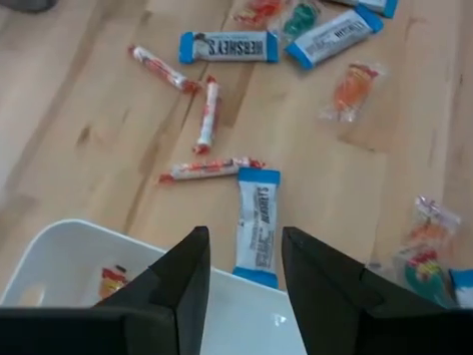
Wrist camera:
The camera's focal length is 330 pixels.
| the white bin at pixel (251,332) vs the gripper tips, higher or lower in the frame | lower |
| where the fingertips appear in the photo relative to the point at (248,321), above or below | above |
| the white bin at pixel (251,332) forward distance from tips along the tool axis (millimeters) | 81 |
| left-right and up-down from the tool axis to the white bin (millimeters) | right: 13 / down: 120 |
